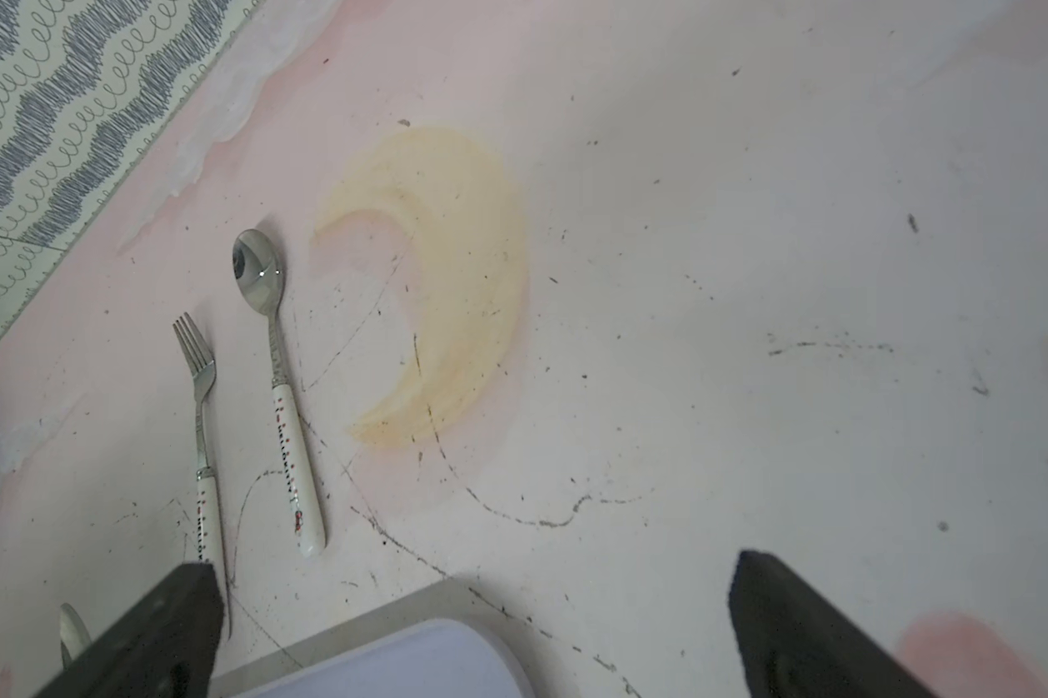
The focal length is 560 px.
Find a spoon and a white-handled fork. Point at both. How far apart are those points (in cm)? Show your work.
Spoon: pixel (257, 264), depth: about 33.0 cm
White-handled fork: pixel (196, 351), depth: about 37.3 cm
Offset in the image plane: about 7.8 cm
Depth offset = 37.3 - 33.0 = 4.3 cm
Distance = sqrt(offset in the image plane^2 + depth offset^2) = sqrt(7.8^2 + 4.3^2) = 8.9 cm
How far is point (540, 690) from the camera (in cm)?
19.6
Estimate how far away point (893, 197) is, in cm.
16.7
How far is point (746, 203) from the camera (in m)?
0.191
